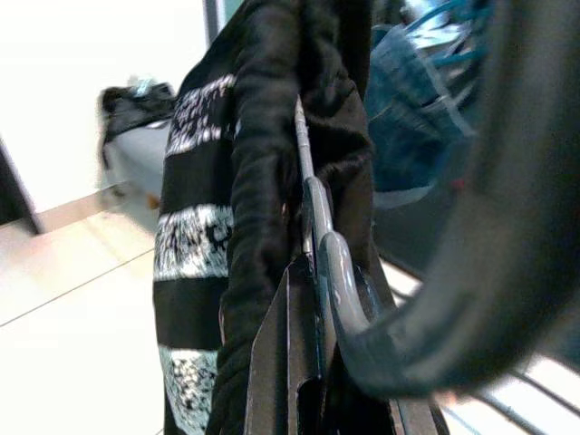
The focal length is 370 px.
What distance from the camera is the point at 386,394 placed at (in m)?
0.067

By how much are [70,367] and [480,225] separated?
3.486 feet

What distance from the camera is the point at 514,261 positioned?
0.061m

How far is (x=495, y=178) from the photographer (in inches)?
2.42

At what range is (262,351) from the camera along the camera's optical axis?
0.069m

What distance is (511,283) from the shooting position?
62mm

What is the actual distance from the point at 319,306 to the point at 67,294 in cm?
117.0

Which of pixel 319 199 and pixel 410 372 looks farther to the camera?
pixel 319 199

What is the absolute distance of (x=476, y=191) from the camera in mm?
63

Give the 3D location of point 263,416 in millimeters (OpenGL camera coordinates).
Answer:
(-4, -33, -61)

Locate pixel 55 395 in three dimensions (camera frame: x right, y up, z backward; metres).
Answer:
(-0.533, -0.414, -0.840)

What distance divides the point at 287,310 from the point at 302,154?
0.196ft

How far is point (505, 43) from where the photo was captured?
61 mm

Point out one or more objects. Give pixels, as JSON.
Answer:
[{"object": "grey hanger hook", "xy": [341, 272]}]

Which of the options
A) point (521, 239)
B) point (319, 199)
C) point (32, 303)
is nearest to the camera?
point (521, 239)

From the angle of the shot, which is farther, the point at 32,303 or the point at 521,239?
the point at 32,303

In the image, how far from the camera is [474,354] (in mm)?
64
